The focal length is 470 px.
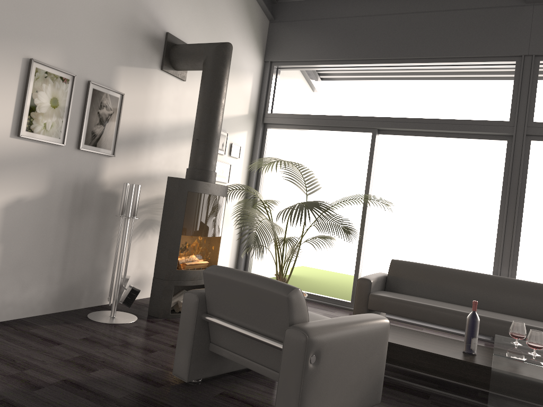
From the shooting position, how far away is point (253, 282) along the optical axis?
2.44 m

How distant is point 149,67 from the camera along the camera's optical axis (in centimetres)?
451

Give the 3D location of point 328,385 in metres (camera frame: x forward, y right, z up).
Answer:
(2.30, 0.28, -0.98)

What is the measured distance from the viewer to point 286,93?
7.21m

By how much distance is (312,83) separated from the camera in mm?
7850

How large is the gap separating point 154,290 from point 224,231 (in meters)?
1.94

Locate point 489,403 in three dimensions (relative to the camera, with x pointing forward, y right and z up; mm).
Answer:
(2996, 1388, -1389)

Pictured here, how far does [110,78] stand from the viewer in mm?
4100

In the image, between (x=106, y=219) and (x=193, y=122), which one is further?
(x=193, y=122)

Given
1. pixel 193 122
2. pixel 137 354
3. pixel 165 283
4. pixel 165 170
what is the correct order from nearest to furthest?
pixel 137 354, pixel 165 283, pixel 165 170, pixel 193 122

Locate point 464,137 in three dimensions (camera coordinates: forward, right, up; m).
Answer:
(5.38, 2.21, 0.55)

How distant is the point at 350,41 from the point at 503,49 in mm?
1770

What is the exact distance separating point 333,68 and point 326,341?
4583 millimetres

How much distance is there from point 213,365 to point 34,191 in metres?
1.92

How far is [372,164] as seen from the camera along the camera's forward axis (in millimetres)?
5746

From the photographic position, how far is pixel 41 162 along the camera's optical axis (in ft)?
11.8

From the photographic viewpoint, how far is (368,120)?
578 centimetres

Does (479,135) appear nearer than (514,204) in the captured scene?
No

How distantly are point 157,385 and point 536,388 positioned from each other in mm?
2289

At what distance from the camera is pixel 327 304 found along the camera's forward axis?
18.8ft

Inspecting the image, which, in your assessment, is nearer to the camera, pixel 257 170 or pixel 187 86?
pixel 187 86

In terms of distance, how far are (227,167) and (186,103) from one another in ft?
3.65

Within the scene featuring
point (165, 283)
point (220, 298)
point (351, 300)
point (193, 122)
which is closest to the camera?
point (220, 298)
